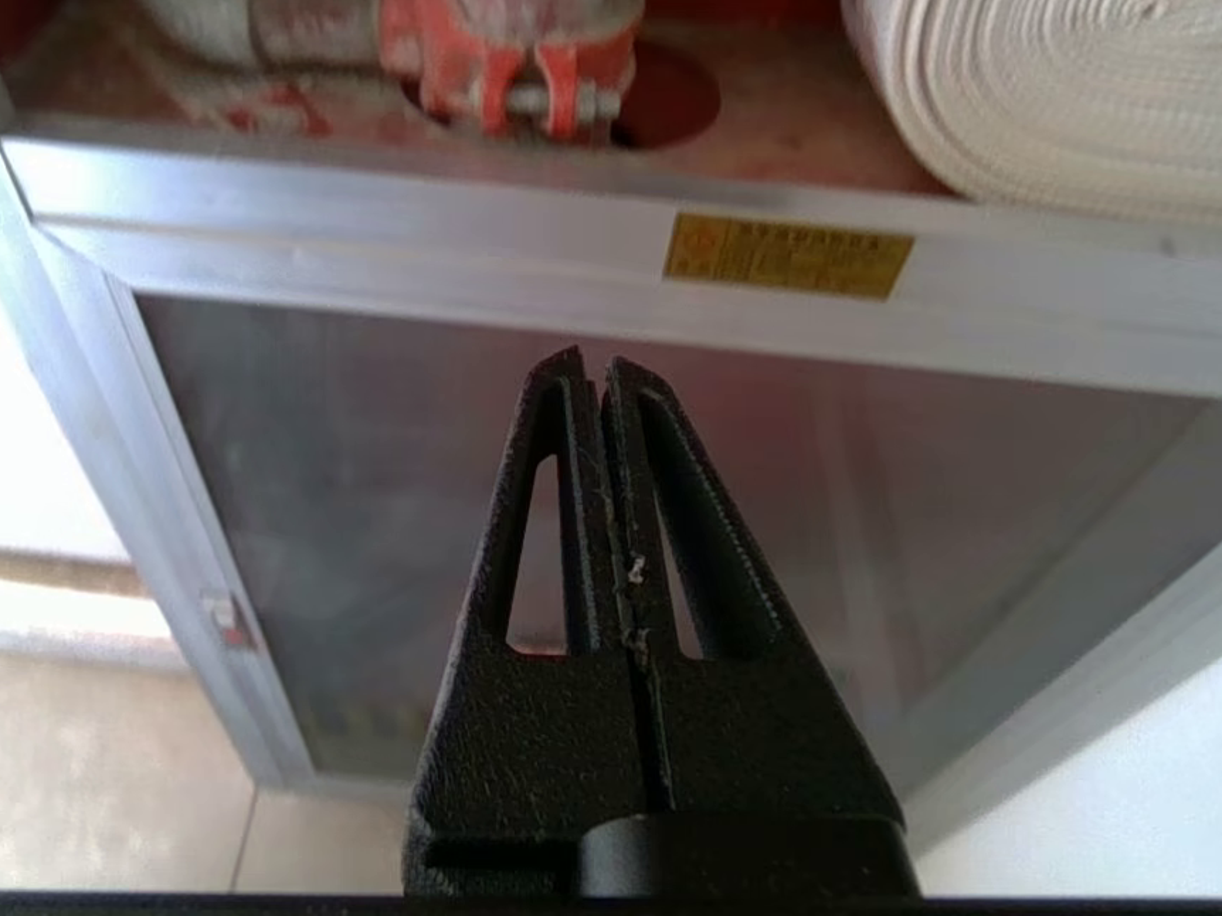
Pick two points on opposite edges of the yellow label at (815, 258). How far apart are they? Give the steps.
Physical size ≈ 9.0 cm
Endpoints: (670, 244), (903, 268)
Size in the image = sqrt((903 - 670)^2 + (268 - 244)^2) = 234 px
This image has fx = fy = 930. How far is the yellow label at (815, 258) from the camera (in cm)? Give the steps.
Distance from the camera = focal length * physical size / size in the image = 930 * 9.0 / 234 = 35.8 cm
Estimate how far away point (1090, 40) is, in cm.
32.6
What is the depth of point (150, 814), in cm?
109.9
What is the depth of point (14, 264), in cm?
41.0
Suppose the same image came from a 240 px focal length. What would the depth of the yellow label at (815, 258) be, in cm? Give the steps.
Distance from the camera = focal length * physical size / size in the image = 240 * 9.0 / 234 = 9.2 cm
